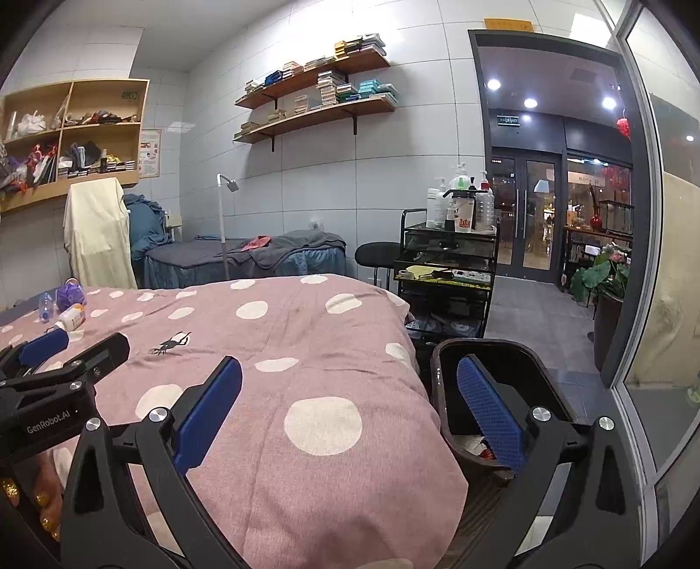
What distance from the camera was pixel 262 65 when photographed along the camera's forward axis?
161.8 centimetres

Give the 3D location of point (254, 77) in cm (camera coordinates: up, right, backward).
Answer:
(175.2, -82.1, -168.6)

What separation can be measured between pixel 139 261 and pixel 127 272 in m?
0.619

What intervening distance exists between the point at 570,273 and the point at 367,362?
4332 mm

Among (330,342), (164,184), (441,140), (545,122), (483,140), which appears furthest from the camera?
(545,122)

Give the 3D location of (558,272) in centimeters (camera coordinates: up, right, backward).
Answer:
(17.3, 330.9, -336.3)

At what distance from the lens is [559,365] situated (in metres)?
1.501

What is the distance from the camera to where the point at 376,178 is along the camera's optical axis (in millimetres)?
1444

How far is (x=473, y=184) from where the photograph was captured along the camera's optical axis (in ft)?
2.881

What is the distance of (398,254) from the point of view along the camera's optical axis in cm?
128.5

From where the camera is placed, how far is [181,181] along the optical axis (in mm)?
2548

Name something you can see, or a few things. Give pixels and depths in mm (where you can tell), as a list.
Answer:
- black cart (446, 262)
- dark trash bin (442, 394): 339 mm

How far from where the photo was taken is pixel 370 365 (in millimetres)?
313

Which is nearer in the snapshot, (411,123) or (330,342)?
(330,342)

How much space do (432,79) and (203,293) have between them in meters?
1.485

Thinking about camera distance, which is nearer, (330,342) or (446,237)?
(330,342)

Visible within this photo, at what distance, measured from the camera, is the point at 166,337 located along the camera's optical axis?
1.378 feet

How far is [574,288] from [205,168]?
137.34 inches
